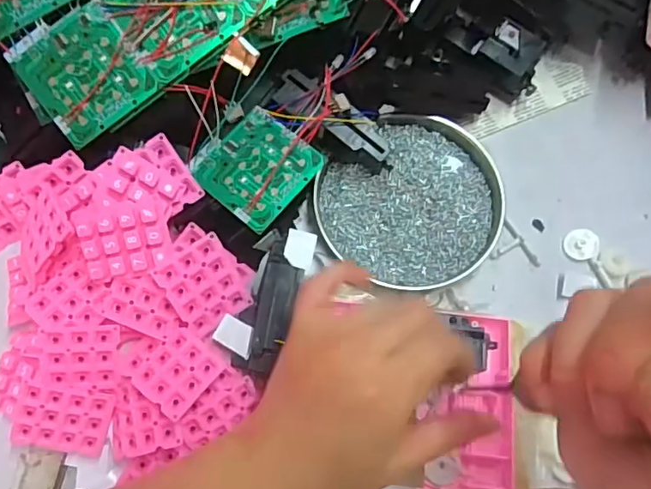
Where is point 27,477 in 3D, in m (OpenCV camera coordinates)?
(-0.207, 0.162, 0.339)

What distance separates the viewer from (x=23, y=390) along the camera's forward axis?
0.33m

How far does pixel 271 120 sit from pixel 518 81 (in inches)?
7.66

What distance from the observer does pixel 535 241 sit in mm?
425

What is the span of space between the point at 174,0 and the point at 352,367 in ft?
0.88

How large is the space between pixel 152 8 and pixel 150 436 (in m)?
0.28

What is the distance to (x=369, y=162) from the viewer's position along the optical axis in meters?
0.41

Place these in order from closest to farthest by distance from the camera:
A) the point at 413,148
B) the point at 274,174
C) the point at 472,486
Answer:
the point at 472,486 < the point at 274,174 < the point at 413,148

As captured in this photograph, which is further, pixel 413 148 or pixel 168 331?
pixel 413 148

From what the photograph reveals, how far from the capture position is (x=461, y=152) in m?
0.43

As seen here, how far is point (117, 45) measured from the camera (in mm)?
353

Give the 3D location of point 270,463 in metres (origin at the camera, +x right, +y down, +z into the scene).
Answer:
(-0.028, 0.108, 0.252)

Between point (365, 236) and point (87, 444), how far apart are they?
248 mm

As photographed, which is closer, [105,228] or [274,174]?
[105,228]

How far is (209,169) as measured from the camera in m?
0.38

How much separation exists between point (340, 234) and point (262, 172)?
0.07m

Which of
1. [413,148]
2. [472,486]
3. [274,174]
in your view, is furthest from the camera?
[413,148]

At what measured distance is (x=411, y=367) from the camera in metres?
0.24

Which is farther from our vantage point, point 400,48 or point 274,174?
point 400,48

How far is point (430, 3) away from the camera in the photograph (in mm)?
405

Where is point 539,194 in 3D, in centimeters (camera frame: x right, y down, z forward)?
(16.4, -3.7, 43.8)

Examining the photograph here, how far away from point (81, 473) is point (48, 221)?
0.18m

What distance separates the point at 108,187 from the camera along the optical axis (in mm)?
346
